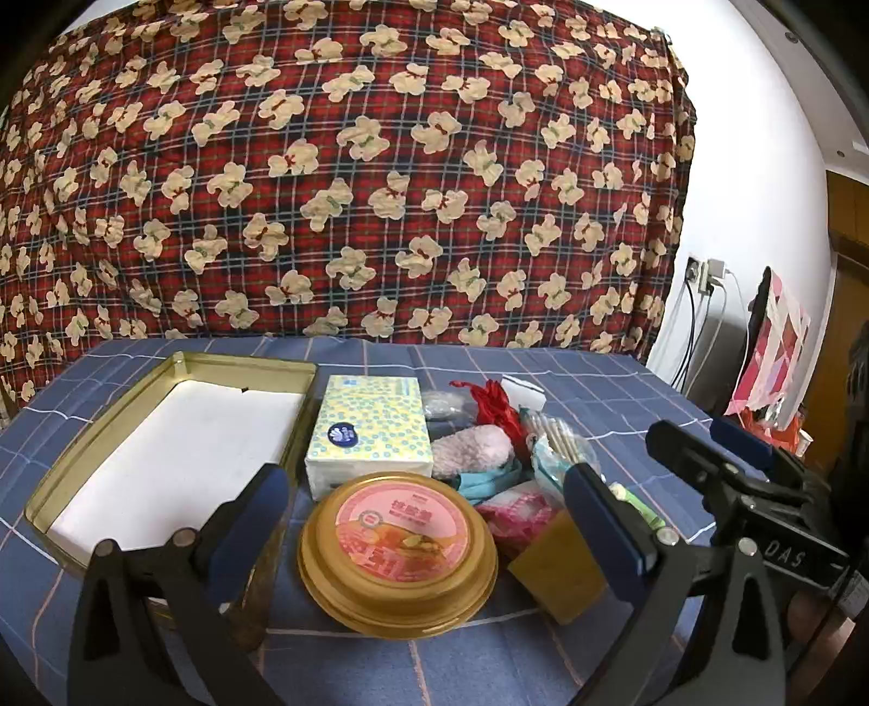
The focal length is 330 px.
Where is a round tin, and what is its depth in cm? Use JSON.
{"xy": [398, 548], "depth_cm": 15.8}
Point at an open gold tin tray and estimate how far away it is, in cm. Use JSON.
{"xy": [163, 449], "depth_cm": 23.3}
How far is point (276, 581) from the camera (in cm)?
16.5
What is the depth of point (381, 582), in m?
0.137
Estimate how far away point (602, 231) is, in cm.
54.9
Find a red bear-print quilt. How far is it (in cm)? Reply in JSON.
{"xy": [381, 163], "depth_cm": 41.6}
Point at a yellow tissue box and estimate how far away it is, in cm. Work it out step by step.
Pixel: (369, 428)
Endpoints: (310, 440), (425, 418)
Size in the image = √((425 - 310)² + (440 - 418)²) = 117 px
Actual size ≈ 9.4 cm
Distance from the camera = focal length · actual size / size in the image = 330 · 9.4 / 117 = 26.5 cm
